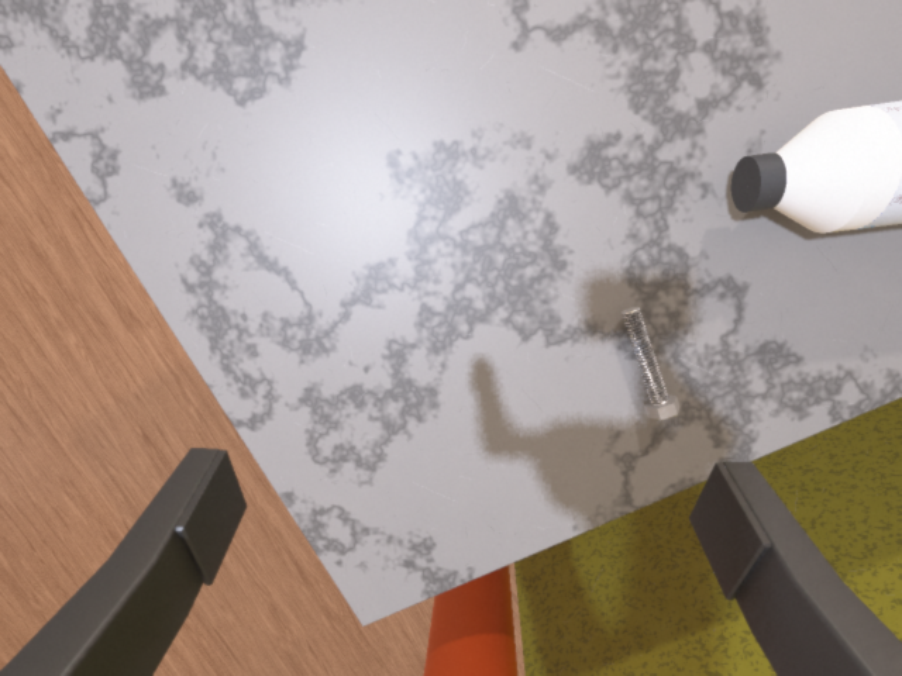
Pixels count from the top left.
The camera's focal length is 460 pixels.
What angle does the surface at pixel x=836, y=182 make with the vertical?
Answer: 53 deg
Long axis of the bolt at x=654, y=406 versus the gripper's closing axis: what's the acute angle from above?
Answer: 67 deg
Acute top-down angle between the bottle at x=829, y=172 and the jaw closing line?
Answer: 8 deg
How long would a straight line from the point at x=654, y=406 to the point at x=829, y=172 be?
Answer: 16 cm
